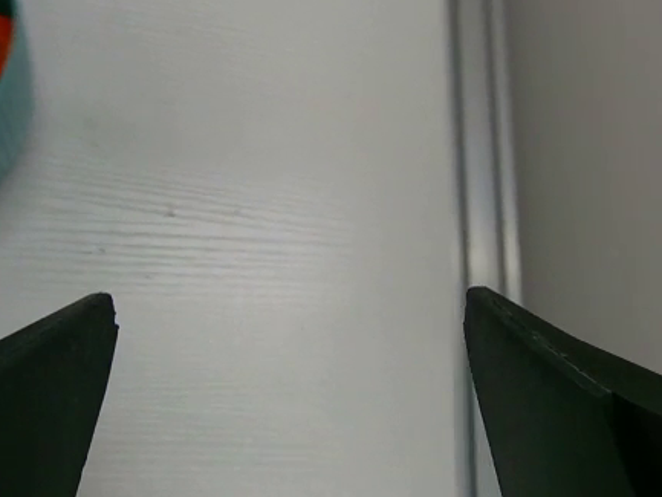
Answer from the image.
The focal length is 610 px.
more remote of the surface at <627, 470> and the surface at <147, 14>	The surface at <147, 14>
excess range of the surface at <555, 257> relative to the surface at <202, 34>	5.8 centimeters
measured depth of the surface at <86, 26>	33.3 centimeters
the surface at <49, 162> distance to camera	31.2 centimeters
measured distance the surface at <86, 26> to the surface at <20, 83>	10.5 centimeters
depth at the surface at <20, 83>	24.5 centimeters
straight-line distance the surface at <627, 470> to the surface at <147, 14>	34.9 centimeters
